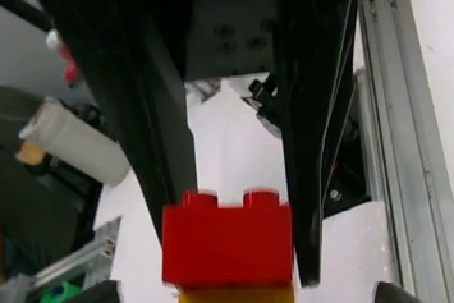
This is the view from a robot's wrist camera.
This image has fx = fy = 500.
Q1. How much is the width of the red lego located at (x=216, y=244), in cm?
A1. I'd put it at 1.9 centimetres.

